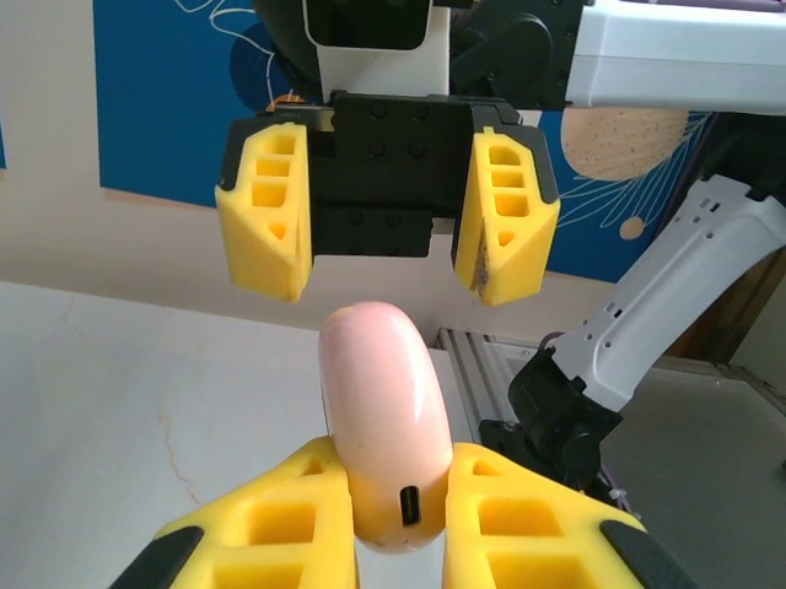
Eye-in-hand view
**Tell me the distance from the camera to the pale pink earbud. I need it in cm.**
7.8

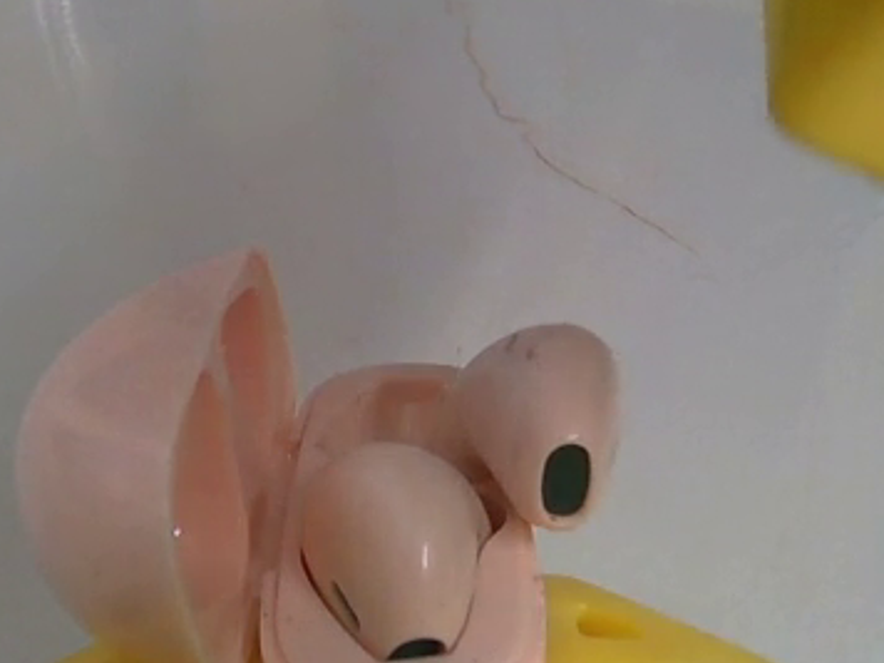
**Tell me the distance from the camera to the pale pink charging case. I need it in cm.**
6.5

